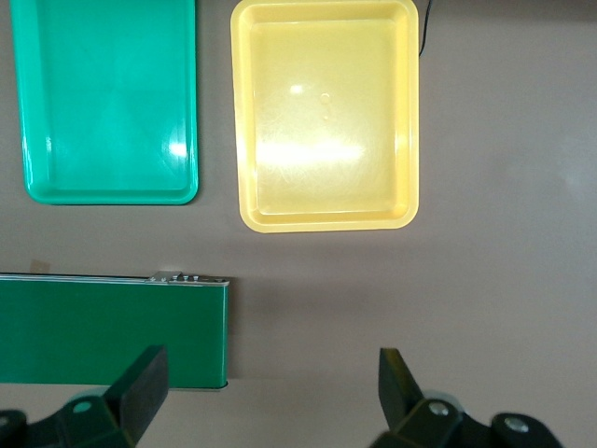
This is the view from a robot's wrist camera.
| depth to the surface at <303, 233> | 56.0 centimeters |
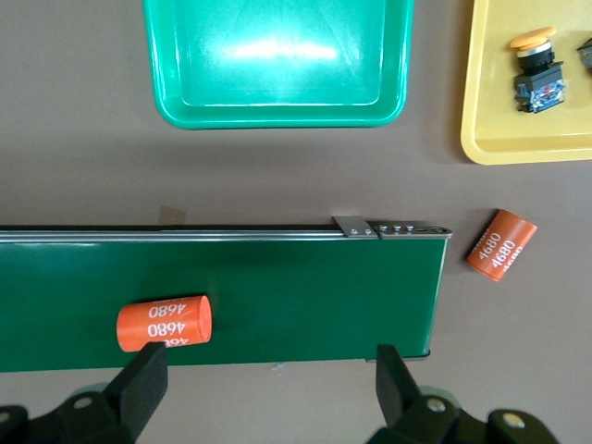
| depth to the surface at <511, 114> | 40.5 centimeters |
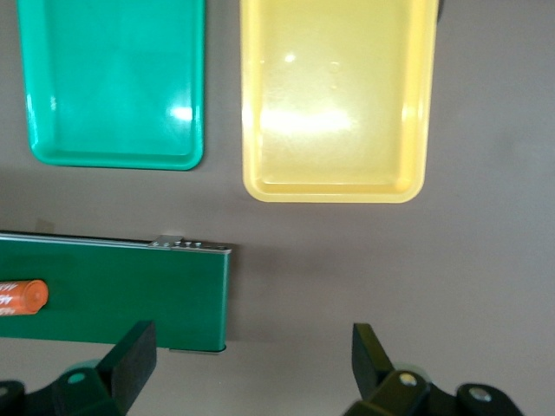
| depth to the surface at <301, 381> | 57.4 centimeters |
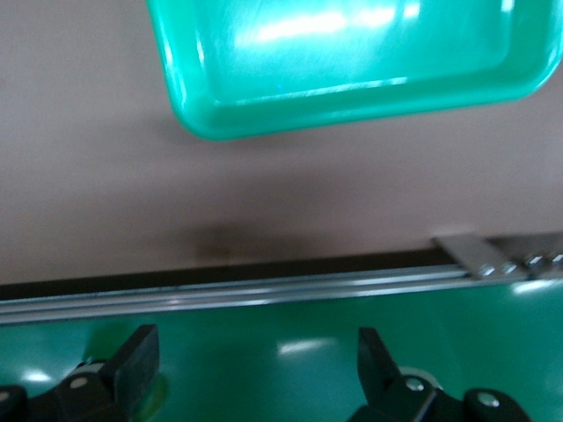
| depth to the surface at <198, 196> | 27.4 centimeters |
